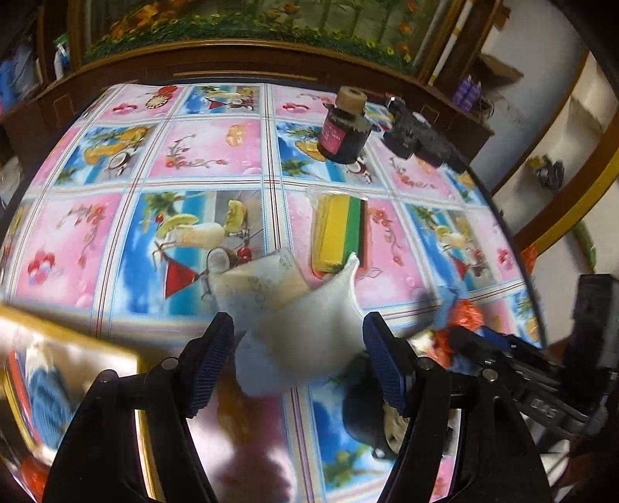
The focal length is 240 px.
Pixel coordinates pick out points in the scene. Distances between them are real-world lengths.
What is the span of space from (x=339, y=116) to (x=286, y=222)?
14.5 cm

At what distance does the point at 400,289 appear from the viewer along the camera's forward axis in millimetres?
207

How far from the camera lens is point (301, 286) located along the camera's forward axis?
0.165m

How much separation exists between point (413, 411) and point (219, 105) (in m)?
0.412

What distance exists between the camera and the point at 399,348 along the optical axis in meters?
0.082

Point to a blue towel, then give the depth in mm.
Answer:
(445, 306), 159 mm

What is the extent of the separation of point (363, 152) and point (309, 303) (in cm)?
25.8

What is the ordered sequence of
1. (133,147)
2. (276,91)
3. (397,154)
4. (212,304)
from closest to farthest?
(212,304) → (133,147) → (397,154) → (276,91)

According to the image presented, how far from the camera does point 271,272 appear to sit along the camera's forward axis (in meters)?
0.167

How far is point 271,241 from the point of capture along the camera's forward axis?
0.203m

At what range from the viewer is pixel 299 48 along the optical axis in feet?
2.455

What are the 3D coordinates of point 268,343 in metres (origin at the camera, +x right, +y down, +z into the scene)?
(-0.017, 0.052, 0.135)

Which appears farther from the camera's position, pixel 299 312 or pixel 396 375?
pixel 299 312

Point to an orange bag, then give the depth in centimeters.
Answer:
(470, 313), 14.6 centimeters

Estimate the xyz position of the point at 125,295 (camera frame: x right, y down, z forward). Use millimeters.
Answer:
(-135, 31, 151)

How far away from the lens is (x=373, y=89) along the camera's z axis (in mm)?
951

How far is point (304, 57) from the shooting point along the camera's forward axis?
787 millimetres

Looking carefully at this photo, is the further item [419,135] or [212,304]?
[419,135]

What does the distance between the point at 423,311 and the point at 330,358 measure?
0.115 metres

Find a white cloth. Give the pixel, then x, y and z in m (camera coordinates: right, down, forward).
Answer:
[297,329], at (0.000, 0.045, 0.139)
